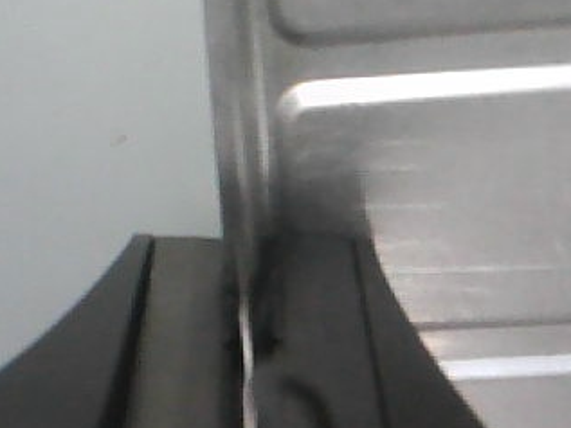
the spot at pixel x=274, y=367 depth (from camera) = 8.5 cm
more distant of the spot at pixel x=343, y=403 / the spot at pixel x=344, y=115 = the spot at pixel x=344, y=115
estimated depth of the spot at pixel x=290, y=40 = 11.3 cm
depth of the spot at pixel x=481, y=60 = 11.7 cm
the spot at pixel x=343, y=403–the spot at pixel x=247, y=418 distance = 1.6 cm
